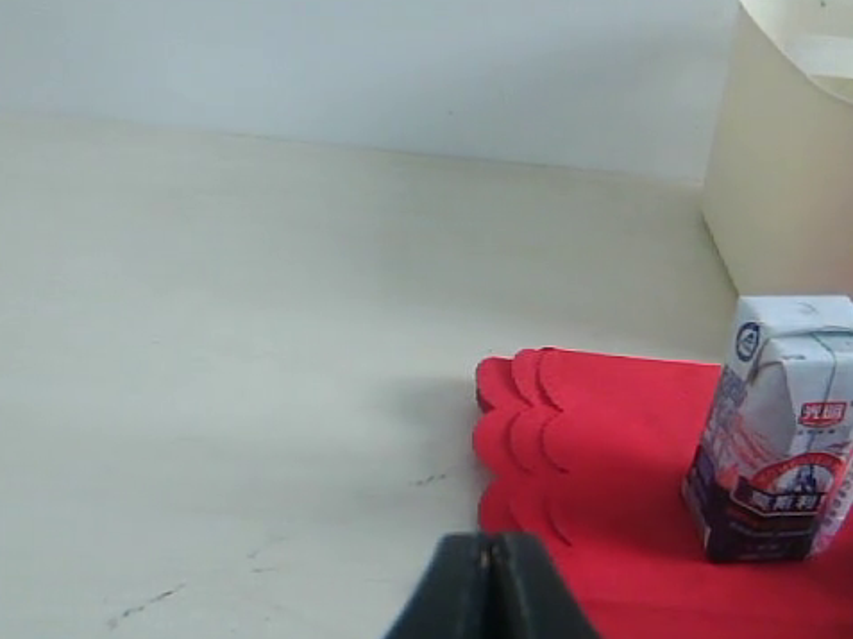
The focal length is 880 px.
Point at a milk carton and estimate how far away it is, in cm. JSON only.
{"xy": [810, 371], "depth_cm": 29.1}
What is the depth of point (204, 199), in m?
0.588
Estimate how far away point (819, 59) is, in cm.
62.1
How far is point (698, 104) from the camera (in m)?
0.650
